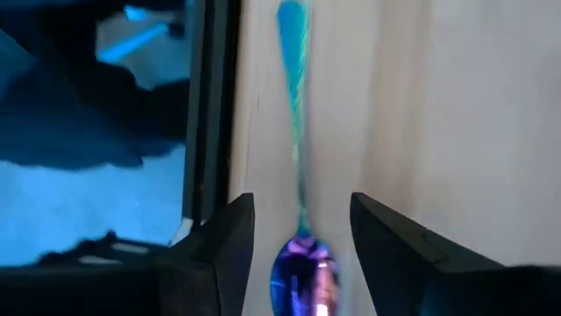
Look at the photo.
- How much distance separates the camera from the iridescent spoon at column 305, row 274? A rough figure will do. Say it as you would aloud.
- one hundred forty-nine millimetres
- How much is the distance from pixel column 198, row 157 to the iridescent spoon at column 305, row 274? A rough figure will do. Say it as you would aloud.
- eighty-nine millimetres
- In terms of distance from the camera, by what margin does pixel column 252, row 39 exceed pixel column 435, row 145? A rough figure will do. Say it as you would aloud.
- twenty-two millimetres
